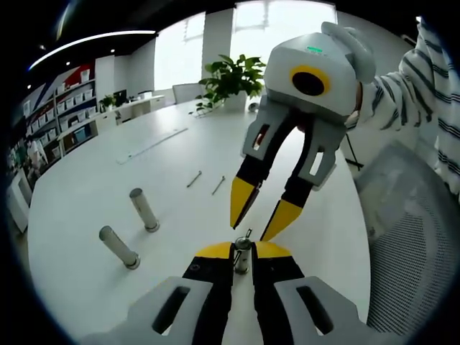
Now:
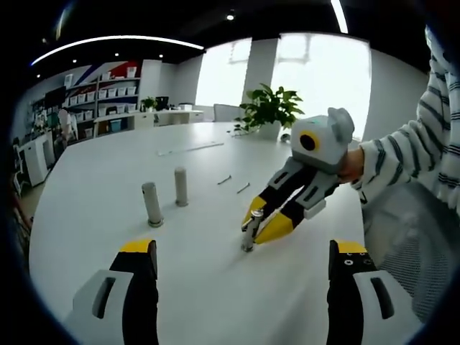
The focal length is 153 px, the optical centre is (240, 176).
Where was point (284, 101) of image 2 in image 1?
[248, 69]
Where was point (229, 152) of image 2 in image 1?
[195, 138]
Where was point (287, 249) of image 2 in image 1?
hidden
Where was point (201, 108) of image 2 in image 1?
[161, 92]
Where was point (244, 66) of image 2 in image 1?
[199, 41]
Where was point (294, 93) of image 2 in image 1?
[257, 59]
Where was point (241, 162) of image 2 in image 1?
[210, 148]
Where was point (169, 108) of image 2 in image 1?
[129, 100]
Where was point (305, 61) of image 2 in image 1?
[265, 26]
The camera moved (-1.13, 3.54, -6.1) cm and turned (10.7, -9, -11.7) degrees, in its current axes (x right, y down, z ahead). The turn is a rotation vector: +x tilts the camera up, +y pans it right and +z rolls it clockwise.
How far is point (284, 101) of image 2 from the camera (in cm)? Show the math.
Match in image 1: (248, 69)
Lens distortion: too large to triangulate
Estimated depth ≈ 87.2 cm
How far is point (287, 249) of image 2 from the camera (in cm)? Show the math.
Match in image 1: hidden, so can't triangulate
Estimated depth ≈ 19.2 cm
